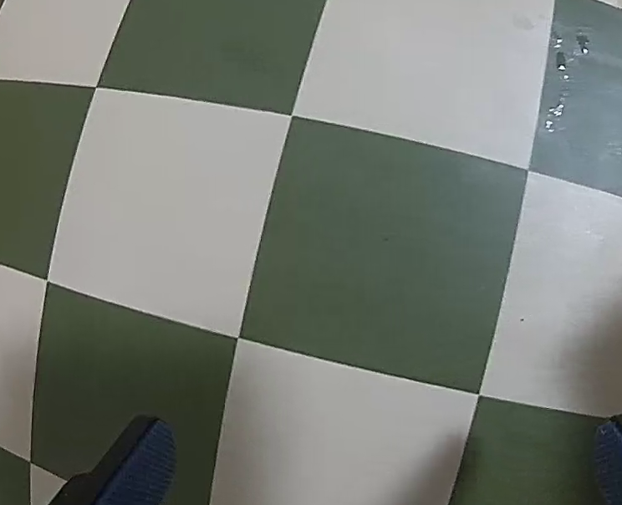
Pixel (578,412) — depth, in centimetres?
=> 17.3
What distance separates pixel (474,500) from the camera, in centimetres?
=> 17.8
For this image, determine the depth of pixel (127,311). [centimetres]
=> 21.4
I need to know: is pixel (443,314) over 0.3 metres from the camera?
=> No.
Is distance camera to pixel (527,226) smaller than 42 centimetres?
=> Yes.
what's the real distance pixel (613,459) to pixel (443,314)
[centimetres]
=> 9.4
